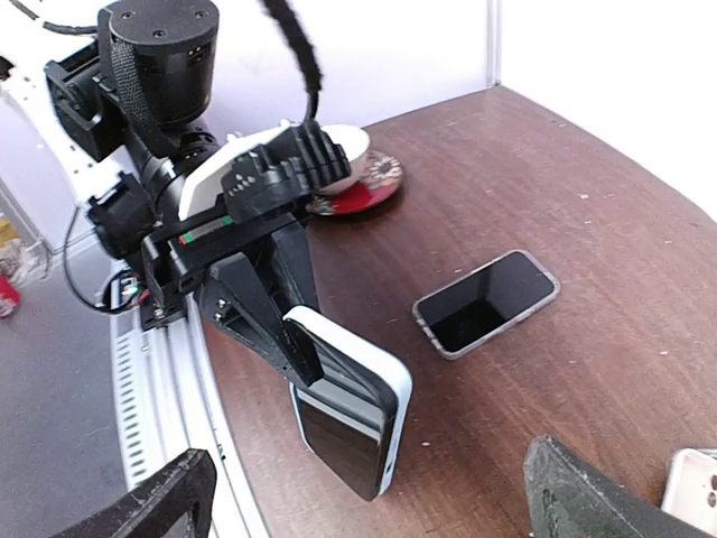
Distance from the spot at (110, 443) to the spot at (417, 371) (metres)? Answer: Just about 0.338 metres.
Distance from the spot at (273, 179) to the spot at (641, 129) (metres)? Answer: Just about 0.669 metres.
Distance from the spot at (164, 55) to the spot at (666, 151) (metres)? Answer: Just about 0.692 metres.
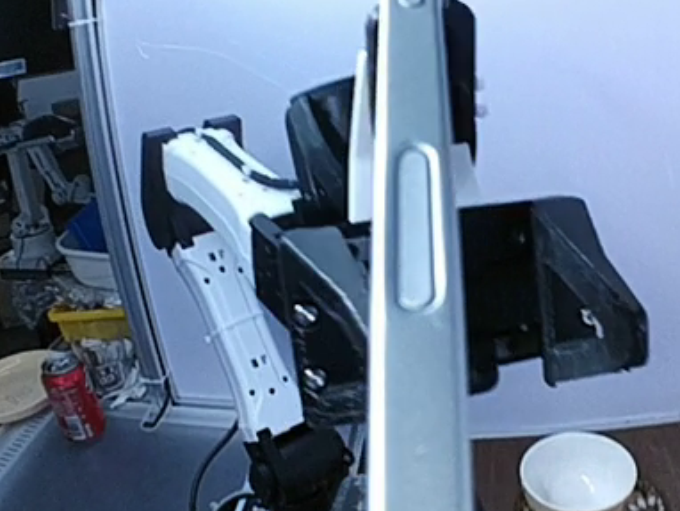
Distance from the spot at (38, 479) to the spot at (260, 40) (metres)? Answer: Just about 0.612 metres.
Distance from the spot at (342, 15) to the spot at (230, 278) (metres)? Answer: Just about 0.295 metres.
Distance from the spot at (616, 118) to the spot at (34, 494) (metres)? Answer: Just about 0.824 metres.
